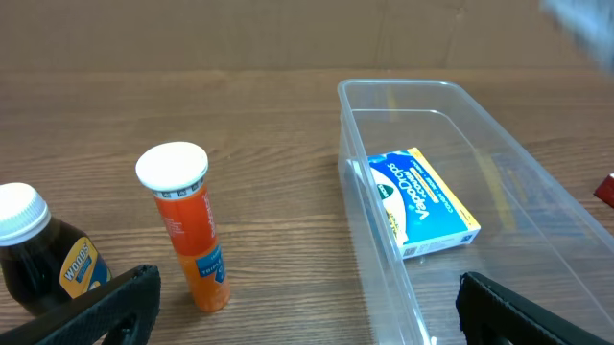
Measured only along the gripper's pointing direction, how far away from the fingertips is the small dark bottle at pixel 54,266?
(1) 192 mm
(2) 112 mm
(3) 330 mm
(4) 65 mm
4
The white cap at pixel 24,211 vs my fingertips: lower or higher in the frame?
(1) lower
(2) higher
2
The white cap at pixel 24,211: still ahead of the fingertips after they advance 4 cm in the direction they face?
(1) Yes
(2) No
1
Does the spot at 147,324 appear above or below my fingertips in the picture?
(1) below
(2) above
1
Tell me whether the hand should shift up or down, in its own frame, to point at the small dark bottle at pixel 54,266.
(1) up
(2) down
2
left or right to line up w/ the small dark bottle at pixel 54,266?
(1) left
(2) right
1
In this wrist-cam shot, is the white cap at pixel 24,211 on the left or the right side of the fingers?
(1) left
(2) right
1
